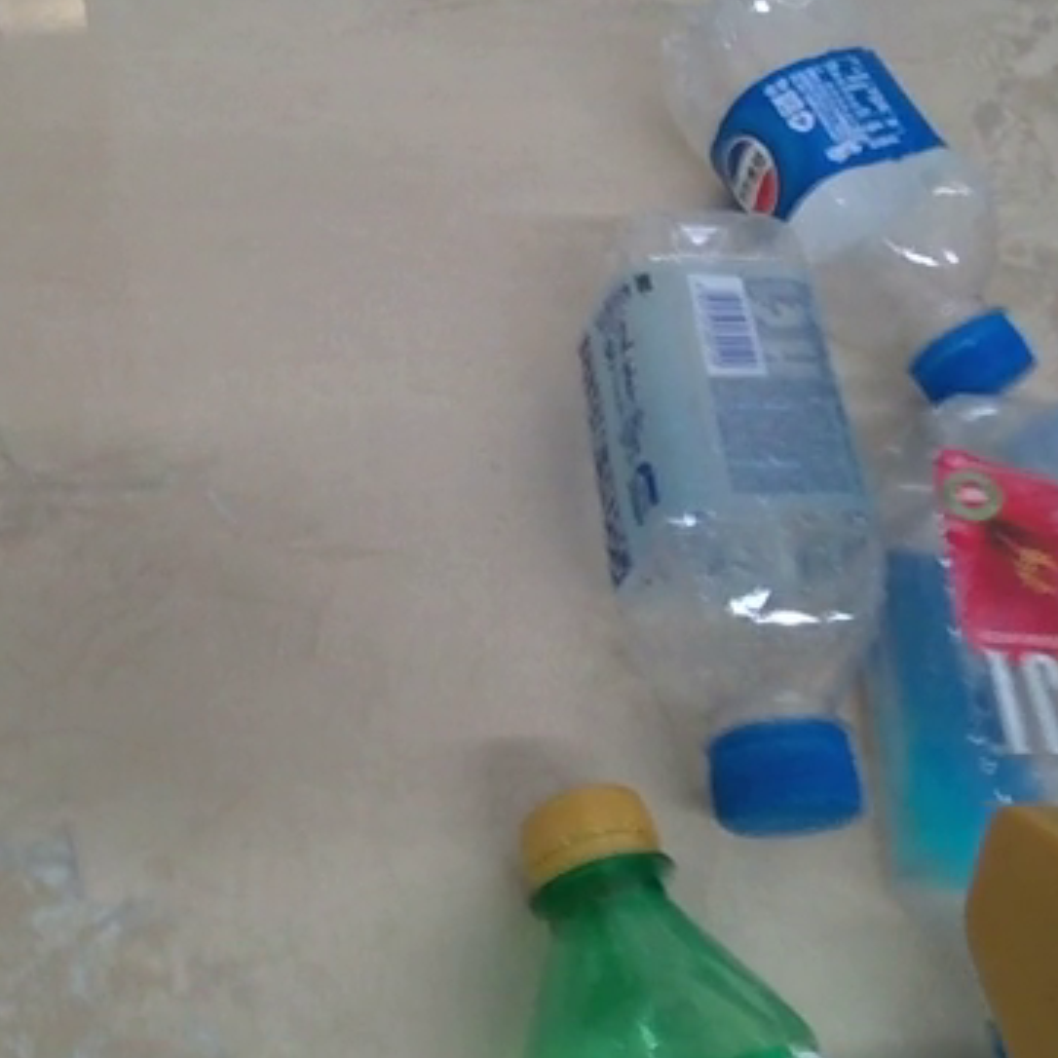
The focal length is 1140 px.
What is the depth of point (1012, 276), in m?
0.386
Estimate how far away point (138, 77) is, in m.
0.402
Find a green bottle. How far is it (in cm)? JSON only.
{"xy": [670, 1041], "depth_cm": 20.4}
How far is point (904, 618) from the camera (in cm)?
26.7
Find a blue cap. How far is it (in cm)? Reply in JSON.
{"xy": [784, 778], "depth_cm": 24.5}
